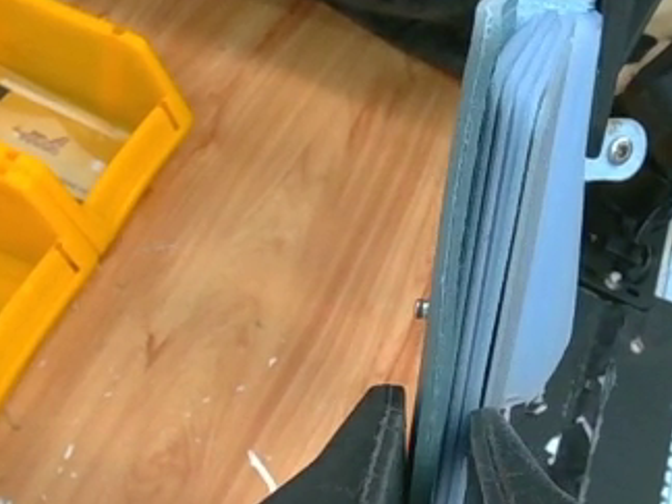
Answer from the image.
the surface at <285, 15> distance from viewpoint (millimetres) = 665
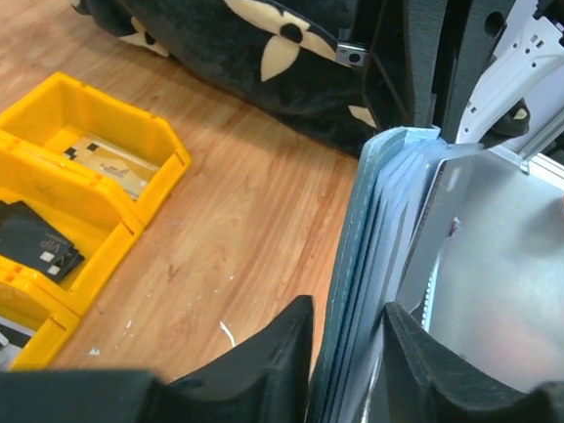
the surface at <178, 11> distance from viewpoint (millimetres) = 540
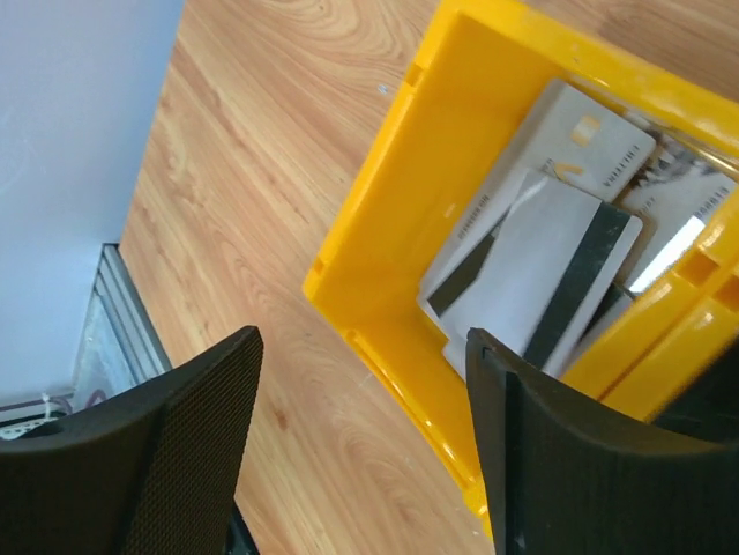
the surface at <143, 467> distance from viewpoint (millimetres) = 78
